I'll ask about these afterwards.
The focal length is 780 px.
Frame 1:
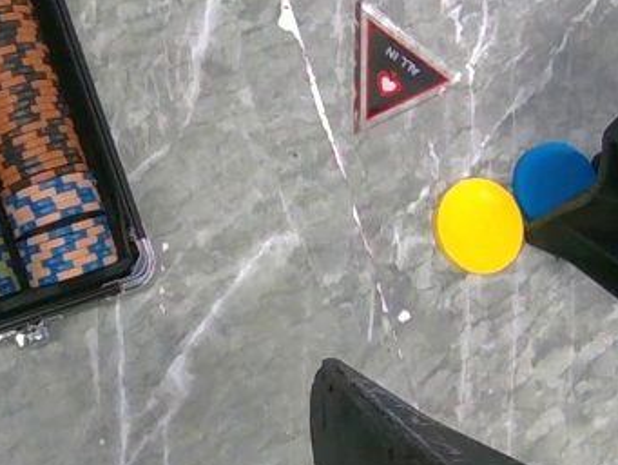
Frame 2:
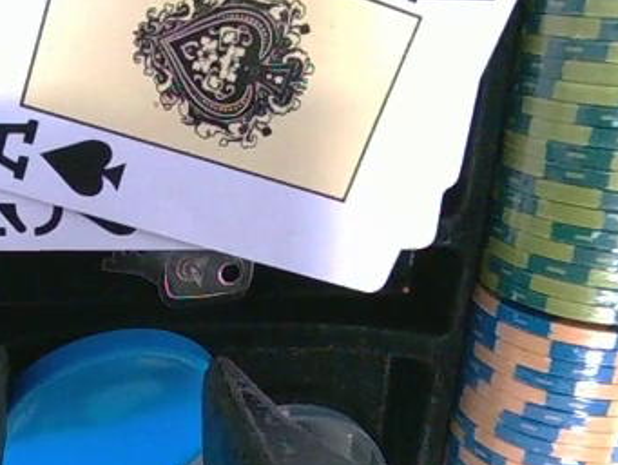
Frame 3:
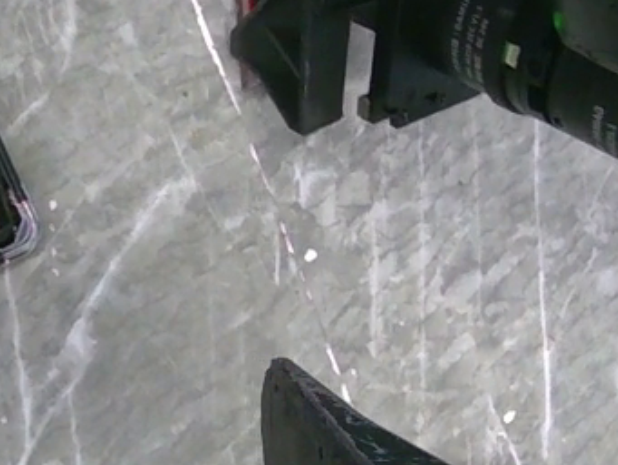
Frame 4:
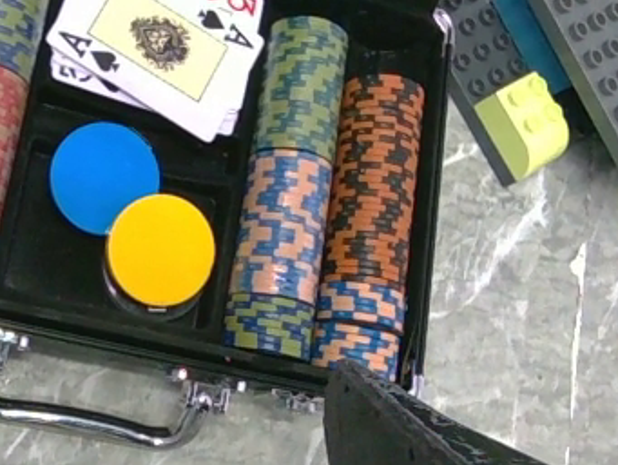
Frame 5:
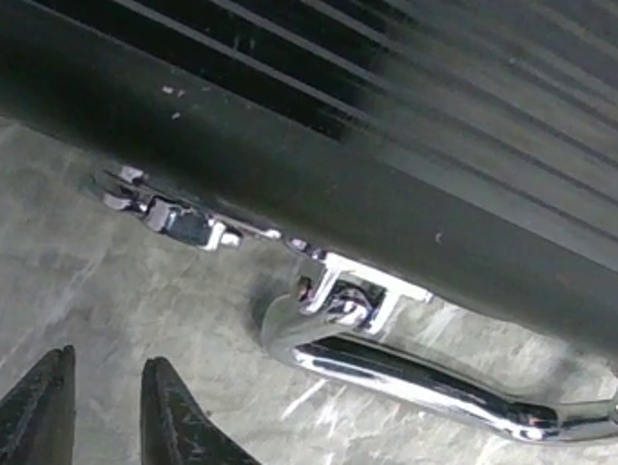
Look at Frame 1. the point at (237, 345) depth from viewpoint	0.38 m
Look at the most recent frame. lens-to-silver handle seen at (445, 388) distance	0.21 m
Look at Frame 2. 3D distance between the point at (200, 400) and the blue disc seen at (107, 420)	0.02 m
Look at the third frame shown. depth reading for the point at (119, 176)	0.35 m
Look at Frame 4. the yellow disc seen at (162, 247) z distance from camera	0.34 m
